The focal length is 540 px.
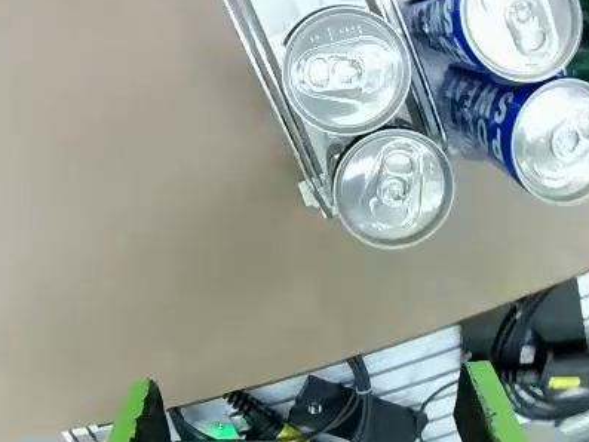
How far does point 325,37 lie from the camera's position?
0.678 ft

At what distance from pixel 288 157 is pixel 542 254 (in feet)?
0.653

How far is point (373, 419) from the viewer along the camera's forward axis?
578 millimetres

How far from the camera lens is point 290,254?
1.226 ft

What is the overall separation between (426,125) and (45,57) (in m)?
0.258

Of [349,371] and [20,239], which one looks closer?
[20,239]

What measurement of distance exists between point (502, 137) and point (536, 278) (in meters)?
0.207

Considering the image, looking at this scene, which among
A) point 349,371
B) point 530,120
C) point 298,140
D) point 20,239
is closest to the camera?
point 530,120

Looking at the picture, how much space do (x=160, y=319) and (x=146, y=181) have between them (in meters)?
0.109

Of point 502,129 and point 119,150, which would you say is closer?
point 502,129

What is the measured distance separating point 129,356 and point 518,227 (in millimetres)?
314

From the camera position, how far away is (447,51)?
0.756 feet

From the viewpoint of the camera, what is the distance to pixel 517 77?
191mm

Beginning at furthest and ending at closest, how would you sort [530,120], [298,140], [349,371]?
[349,371], [298,140], [530,120]

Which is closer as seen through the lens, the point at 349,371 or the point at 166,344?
the point at 166,344

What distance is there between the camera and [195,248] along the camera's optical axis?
374 mm

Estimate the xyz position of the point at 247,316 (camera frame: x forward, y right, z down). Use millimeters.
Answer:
(392, -35, 71)

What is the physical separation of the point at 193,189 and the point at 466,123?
0.186 meters

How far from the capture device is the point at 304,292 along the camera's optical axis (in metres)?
0.383

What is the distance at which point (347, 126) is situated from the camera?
0.712ft

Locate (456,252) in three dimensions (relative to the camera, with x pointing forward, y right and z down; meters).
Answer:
(0.370, 0.115, 0.022)

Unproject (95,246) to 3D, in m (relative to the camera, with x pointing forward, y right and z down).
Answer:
(0.376, -0.146, 0.019)

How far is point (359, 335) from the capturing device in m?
0.394
